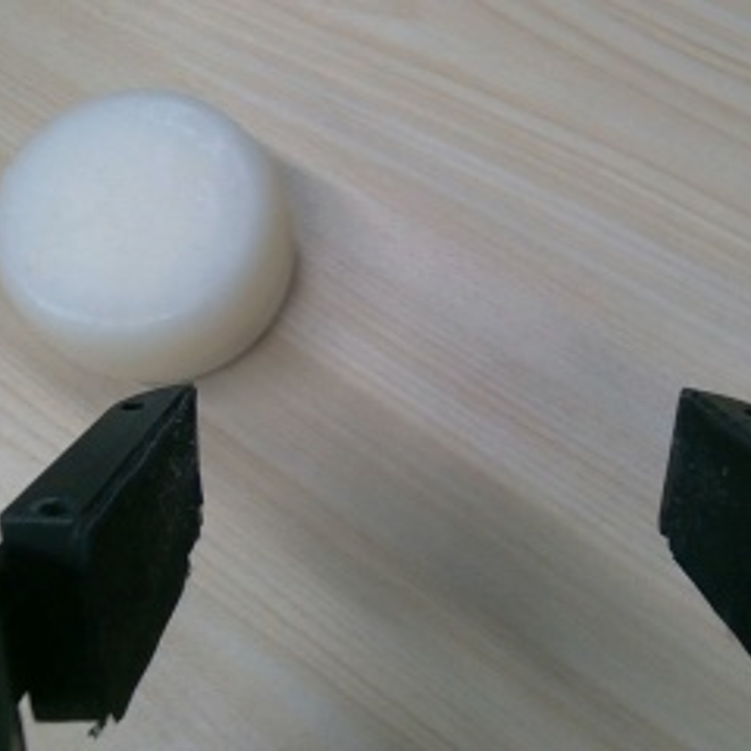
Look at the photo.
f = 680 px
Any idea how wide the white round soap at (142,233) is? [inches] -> 2.6 inches
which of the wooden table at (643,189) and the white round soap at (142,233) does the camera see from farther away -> The wooden table.
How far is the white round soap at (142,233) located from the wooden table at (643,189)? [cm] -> Somewhere around 12.7 centimeters.
